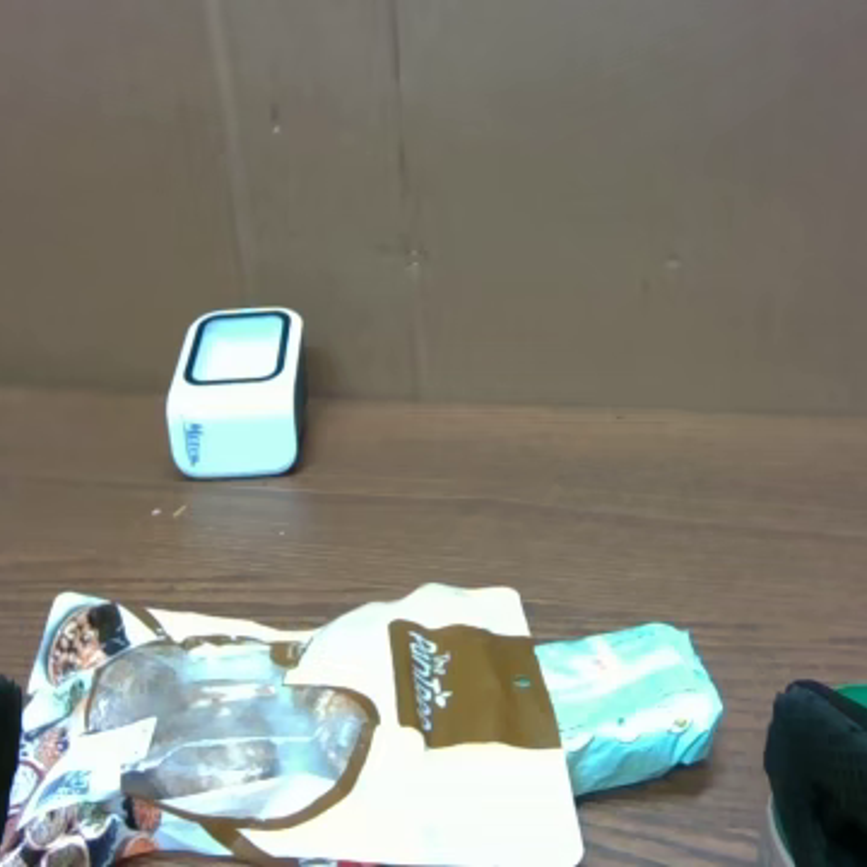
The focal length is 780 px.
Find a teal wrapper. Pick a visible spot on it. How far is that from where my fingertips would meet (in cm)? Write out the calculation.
Where the fingertips would meet: at (396, 717), depth ≈ 9.5 cm
Teal wrapper: at (627, 677), depth ≈ 31.5 cm
Forward = object depth − fingertip depth = 31.5 − 9.5 = 22.0 cm
Right of the fingertips ≈ 9.3 cm
Down from the fingertips ≈ 6.5 cm
Straight-line distance = √(forward² + right² + down²) = √(22.0² + 9.3² + 6.5²) = 24.8 cm
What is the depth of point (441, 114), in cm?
55.3
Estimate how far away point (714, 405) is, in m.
0.591
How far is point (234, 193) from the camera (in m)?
0.625
